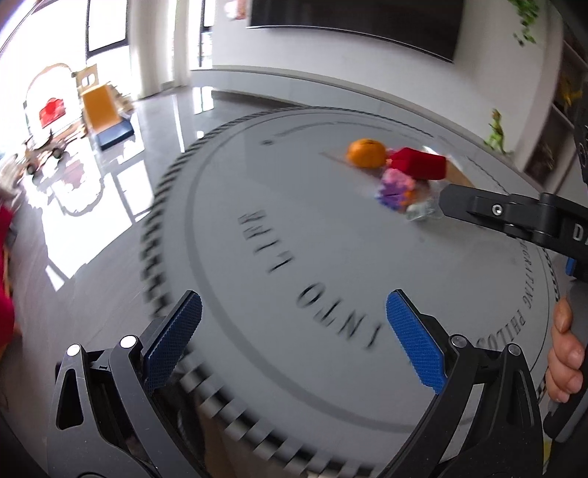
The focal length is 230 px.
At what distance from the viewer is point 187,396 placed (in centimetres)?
12.1

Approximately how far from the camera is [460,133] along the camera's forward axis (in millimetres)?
969

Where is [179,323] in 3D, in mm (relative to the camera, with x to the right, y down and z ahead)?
(-49, 37, 86)

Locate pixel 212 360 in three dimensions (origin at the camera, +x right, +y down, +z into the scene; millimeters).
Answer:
(-60, 89, 144)

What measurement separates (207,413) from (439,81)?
1775 mm

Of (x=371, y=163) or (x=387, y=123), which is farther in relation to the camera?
(x=387, y=123)

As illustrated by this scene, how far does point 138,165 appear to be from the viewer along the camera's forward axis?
42.13 inches

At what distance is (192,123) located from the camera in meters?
1.503

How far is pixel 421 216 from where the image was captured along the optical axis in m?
0.280

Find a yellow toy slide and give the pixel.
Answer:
(101, 109)

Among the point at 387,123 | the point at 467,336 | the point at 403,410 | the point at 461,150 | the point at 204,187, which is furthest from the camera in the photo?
the point at 461,150

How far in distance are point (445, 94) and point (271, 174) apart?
1532mm

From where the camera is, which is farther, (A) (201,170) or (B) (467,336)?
(A) (201,170)

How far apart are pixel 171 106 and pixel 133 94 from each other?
1.193 m

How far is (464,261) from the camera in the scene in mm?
235

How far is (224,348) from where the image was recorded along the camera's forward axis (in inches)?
5.97

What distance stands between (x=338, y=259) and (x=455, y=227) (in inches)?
8.13

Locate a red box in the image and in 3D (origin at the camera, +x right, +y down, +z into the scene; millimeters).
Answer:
(418,163), at (160, -97, 254)

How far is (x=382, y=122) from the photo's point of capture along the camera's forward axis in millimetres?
559

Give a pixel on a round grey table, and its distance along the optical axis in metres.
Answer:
(331,258), 0.221 metres

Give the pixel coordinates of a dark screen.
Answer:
(352,25)
